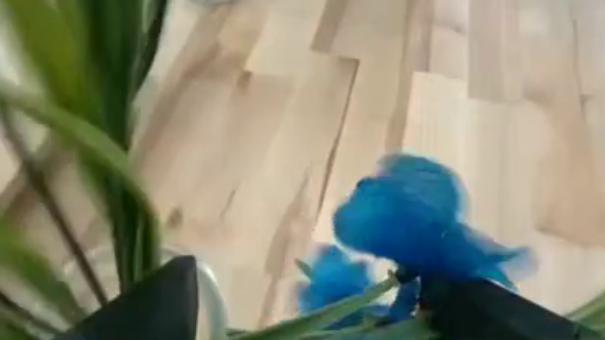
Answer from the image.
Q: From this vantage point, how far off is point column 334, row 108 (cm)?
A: ~41.1 cm
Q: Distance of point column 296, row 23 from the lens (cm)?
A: ~48.4 cm
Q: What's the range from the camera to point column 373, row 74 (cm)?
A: ~43.8 cm
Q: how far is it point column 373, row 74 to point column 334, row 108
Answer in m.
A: ~0.052 m
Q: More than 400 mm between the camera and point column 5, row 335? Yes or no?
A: no
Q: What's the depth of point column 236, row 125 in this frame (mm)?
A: ~398 mm
